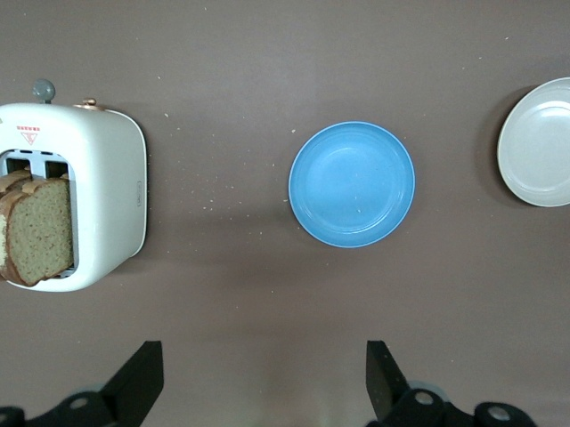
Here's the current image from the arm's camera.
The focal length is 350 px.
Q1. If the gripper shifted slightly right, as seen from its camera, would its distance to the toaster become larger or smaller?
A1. larger

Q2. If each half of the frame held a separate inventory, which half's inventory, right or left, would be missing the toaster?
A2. right

